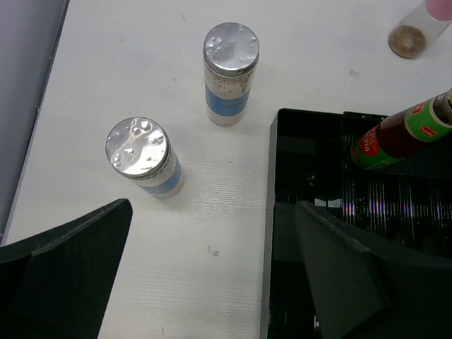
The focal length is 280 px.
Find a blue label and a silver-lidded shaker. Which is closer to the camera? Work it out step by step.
Blue label: pixel (224, 107), depth ≈ 35.3 cm
Silver-lidded shaker: pixel (140, 153), depth ≈ 24.9 cm
Depths: 24.9 < 35.3
Closer: silver-lidded shaker
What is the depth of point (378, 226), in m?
0.382
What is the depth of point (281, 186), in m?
0.398
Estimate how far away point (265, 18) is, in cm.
46.0
